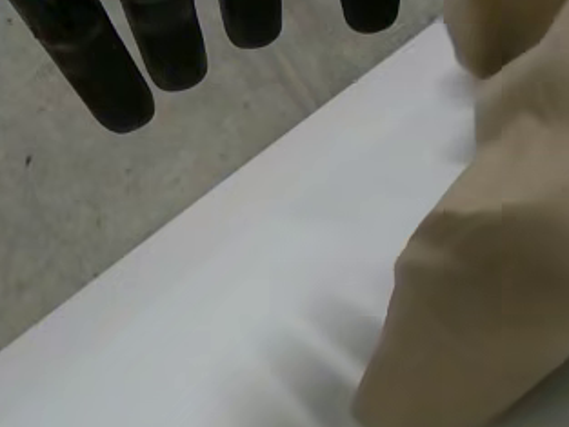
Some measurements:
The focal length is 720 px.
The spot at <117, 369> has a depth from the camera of 38.3 cm.
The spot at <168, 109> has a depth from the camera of 59.4 cm.
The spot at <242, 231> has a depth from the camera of 45.2 cm.
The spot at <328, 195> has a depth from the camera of 40.8 cm.
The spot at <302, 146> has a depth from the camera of 55.1 cm.
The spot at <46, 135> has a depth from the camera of 57.0 cm.
